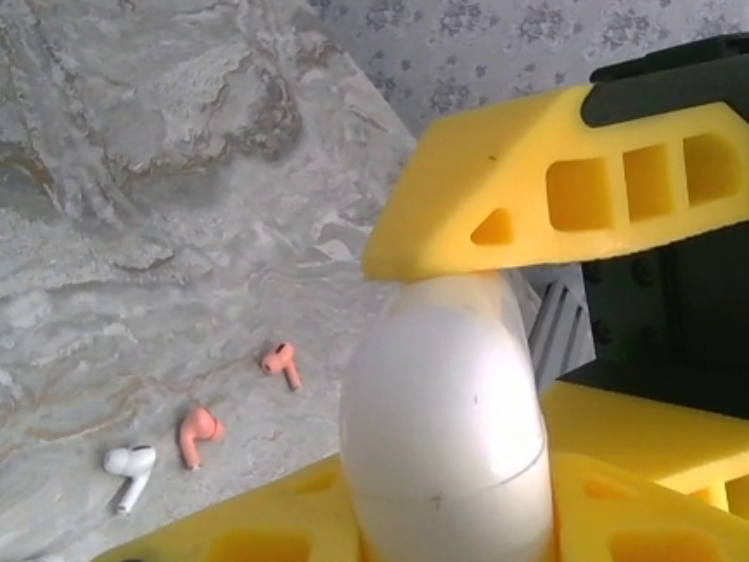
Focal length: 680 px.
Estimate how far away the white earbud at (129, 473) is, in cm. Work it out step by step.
True size ≈ 2.8 cm
Edge pixels: (129, 448), (129, 510)
Size in the image = 510 - 448 = 62 px
Distance from the camera = focal length * true size / size in the image = 680 * 2.8 / 62 = 30.7 cm
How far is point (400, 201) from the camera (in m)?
0.107
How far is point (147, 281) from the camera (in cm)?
39.0
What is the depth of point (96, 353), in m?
0.345
